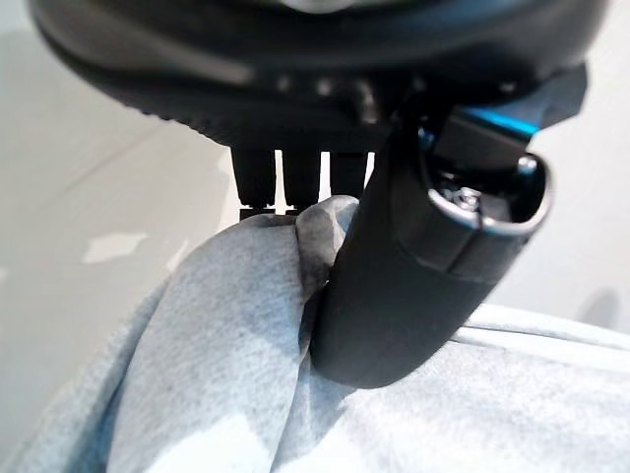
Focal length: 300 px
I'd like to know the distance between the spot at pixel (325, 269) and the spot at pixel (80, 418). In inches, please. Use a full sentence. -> The distance from the spot at pixel (325, 269) to the spot at pixel (80, 418) is 2.3in.
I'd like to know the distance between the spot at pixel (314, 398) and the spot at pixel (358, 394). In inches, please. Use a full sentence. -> The distance from the spot at pixel (314, 398) to the spot at pixel (358, 394) is 0.6in.
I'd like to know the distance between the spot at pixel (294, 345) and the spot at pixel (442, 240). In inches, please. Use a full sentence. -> The distance from the spot at pixel (294, 345) to the spot at pixel (442, 240) is 1.6in.
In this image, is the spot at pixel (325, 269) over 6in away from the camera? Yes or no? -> no
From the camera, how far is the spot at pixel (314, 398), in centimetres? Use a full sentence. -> The spot at pixel (314, 398) appears at a camera distance of 8.1cm.
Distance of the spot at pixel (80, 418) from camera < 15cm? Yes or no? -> yes
